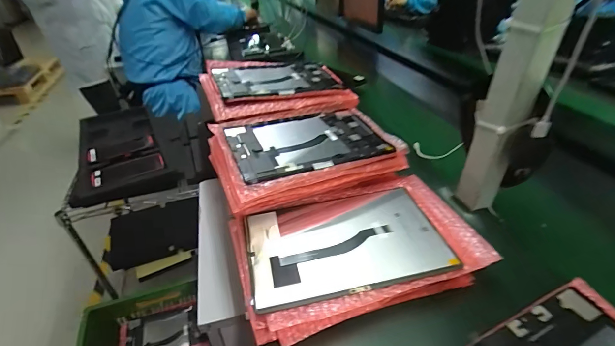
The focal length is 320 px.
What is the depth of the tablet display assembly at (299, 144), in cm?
54.2
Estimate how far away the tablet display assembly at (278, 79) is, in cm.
67.6
